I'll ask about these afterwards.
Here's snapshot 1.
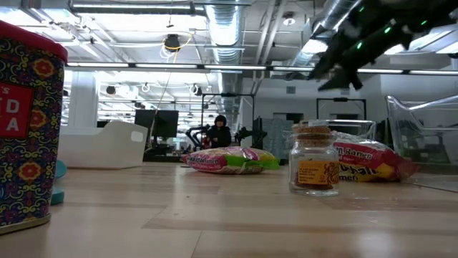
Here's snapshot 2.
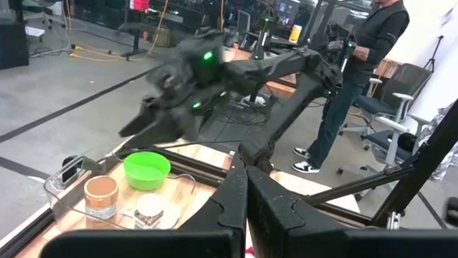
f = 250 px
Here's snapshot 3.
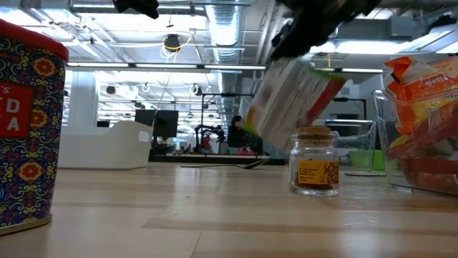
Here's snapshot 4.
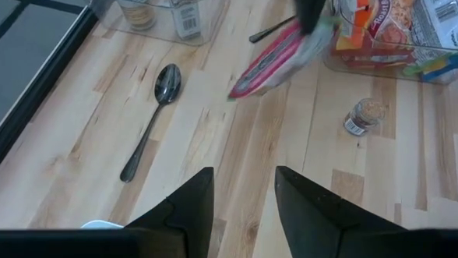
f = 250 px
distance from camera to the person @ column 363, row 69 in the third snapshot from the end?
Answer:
1.83m
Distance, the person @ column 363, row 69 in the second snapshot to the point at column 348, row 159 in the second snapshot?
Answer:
1.39m
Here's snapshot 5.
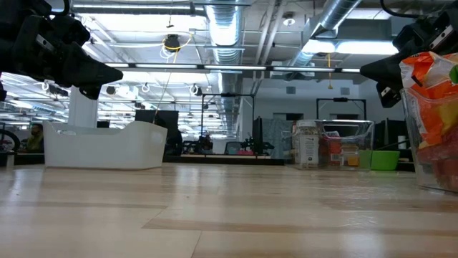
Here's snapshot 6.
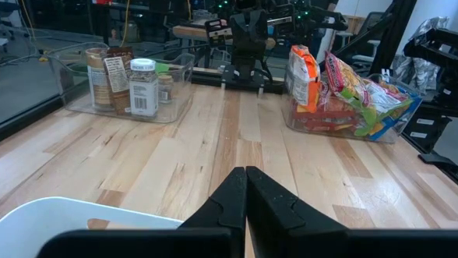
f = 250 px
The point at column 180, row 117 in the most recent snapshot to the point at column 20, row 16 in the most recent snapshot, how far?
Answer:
5.34m
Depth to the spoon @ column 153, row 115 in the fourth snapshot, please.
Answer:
0.41m
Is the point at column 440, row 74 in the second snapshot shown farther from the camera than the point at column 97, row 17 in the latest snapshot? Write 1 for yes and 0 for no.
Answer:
0
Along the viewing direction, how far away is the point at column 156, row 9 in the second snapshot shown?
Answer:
4.19m
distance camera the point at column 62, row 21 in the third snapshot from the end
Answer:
1.68m
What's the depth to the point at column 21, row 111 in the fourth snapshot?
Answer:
0.40m
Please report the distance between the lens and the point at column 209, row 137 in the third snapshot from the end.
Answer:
0.40m
